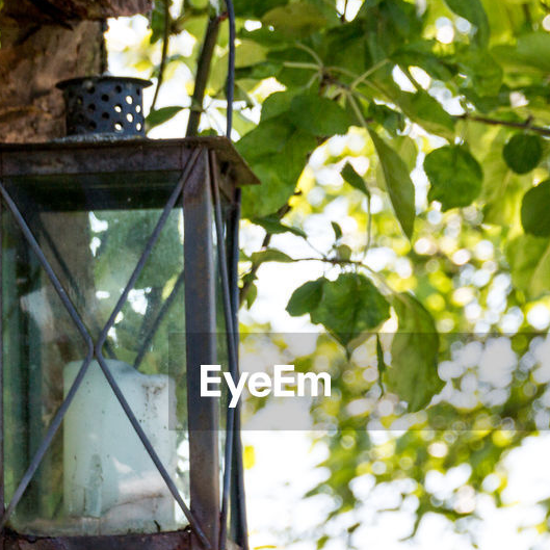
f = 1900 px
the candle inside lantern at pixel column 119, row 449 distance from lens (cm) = 113.5
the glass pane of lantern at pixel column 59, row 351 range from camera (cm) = 115.9
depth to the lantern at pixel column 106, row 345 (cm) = 116.2
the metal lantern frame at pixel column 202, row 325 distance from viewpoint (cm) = 114.7
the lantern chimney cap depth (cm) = 118.4
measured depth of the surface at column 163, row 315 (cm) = 116.3
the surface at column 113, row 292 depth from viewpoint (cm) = 116.1
